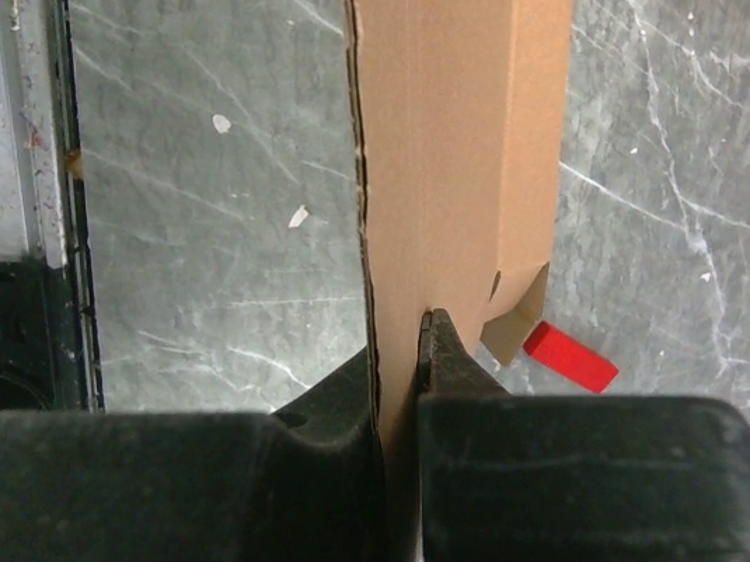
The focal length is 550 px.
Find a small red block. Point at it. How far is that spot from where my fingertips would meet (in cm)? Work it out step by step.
Where the fingertips would meet: at (432, 312), depth ≈ 14.9 cm
Small red block: at (553, 348), depth ≈ 42.7 cm
Forward = object depth - fingertip depth = 42.7 - 14.9 = 27.8 cm
Right of the fingertips ≈ 8.8 cm
Down from the fingertips ≈ 5.9 cm
Distance = √(forward² + right² + down²) = √(27.8² + 8.8² + 5.9²) = 29.8 cm
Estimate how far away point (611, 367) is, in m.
0.452
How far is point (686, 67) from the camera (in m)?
0.375
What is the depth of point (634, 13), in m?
0.350
